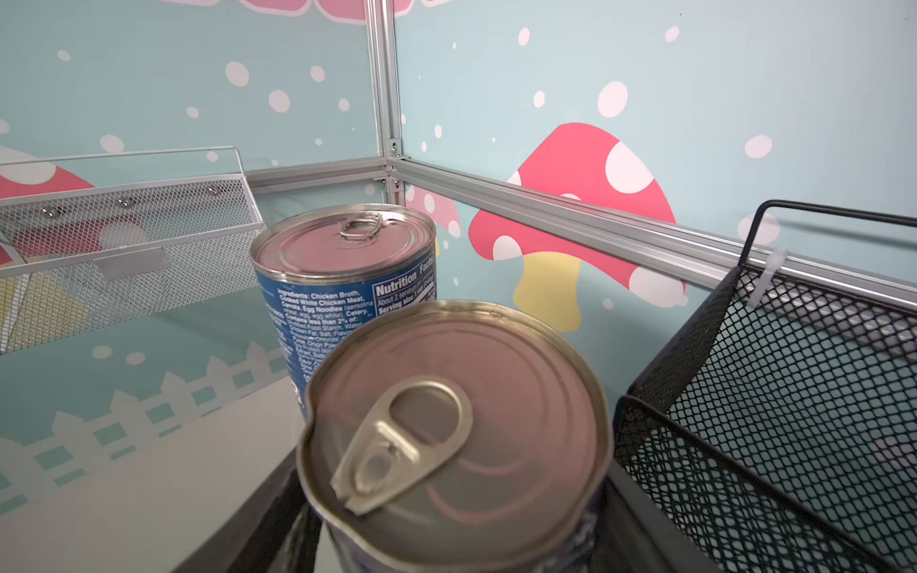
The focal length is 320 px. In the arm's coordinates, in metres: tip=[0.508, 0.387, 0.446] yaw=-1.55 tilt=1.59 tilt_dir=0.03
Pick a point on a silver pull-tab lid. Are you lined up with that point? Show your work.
Silver pull-tab lid: pixel (387, 460)
Going straight down, the gripper lands at: (447, 457)
Gap right in the picture: about -0.013 m
Gap up in the picture: about -0.020 m
Picture right, in the arm's axes = (cos(yaw), sin(yaw)) = (cos(-1.55), sin(-1.55)) = (0.021, -1.000)
Picture up, in the arm's axes = (-sin(yaw), cos(yaw)) = (1.000, 0.021)
Move = gap right * picture right + gap up * picture up = -0.013 * (0.021, -1.000) + (-0.020) * (1.000, 0.021) = (-0.020, 0.013) m
Goal = tip + move = (0.508, 0.387) + (-0.020, 0.013) = (0.488, 0.400) m
Distance to move = sqrt((-0.020)^2 + 0.013^2) = 0.024 m
Lined up (within 0.02 m)? 0.024 >= 0.02, so no
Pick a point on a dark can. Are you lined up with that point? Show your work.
Dark can: pixel (453, 458)
Going straight down, the gripper lands at: (447, 457)
Gap right in the picture: about 0.001 m
Gap up in the picture: about -0.020 m
Picture right, in the arm's axes = (cos(yaw), sin(yaw)) = (cos(-1.55), sin(-1.55)) = (0.021, -1.000)
Picture up, in the arm's axes = (-sin(yaw), cos(yaw)) = (1.000, 0.021)
Move = gap right * picture right + gap up * picture up = 0.001 * (0.021, -1.000) + (-0.020) * (1.000, 0.021) = (-0.020, -0.001) m
Goal = tip + move = (0.508, 0.387) + (-0.020, -0.001) = (0.488, 0.386) m
Distance to move = sqrt((-0.020)^2 + (-0.001)^2) = 0.02002 m
Lined up (within 0.02 m)? 0.02002 >= 0.02, so no
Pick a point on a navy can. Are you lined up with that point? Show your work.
Navy can: pixel (345, 263)
Going straight down, the gripper lands at: (447, 457)
Gap right in the picture: about -0.043 m
Gap up in the picture: about 0.056 m
Picture right, in the arm's axes = (cos(yaw), sin(yaw)) = (cos(-1.55), sin(-1.55)) = (0.021, -1.000)
Picture up, in the arm's axes = (-sin(yaw), cos(yaw)) = (1.000, 0.021)
Move = gap right * picture right + gap up * picture up = -0.043 * (0.021, -1.000) + 0.056 * (1.000, 0.021) = (0.055, 0.044) m
Goal = tip + move = (0.508, 0.387) + (0.055, 0.044) = (0.563, 0.431) m
Distance to move = sqrt(0.055^2 + 0.044^2) = 0.070 m
Lined up (within 0.02 m)? 0.070 >= 0.02, so no
